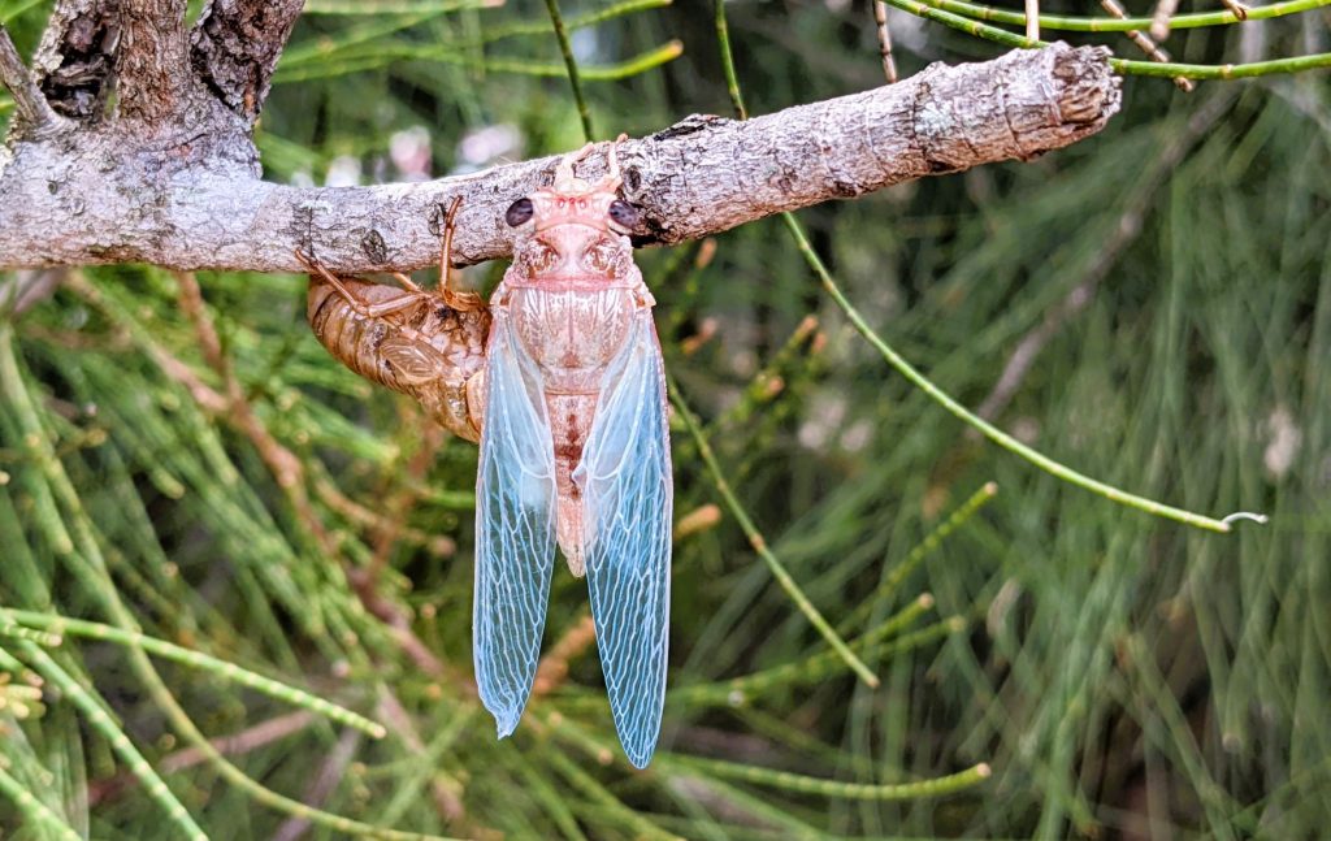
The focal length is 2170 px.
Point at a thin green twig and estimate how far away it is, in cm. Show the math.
Pixel: (978, 419)
Edges: (781, 216), (1225, 530)
Apparent size = √((1225 − 781)² + (530 − 216)²) = 544 px
True size ≈ 3.7 cm
Distance = focal length × true size / apparent size = 2170 × 3.7 / 544 = 14.8 cm
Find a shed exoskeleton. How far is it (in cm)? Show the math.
Pixel: (407, 337)
Edges: (295, 255), (482, 388)
Apparent size = √((482 − 295)² + (388 − 255)²) = 229 px
True size ≈ 1.9 cm
Distance = focal length × true size / apparent size = 2170 × 1.9 / 229 = 18.0 cm
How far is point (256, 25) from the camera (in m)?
0.147
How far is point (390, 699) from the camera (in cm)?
21.5
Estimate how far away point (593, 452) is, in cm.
17.1
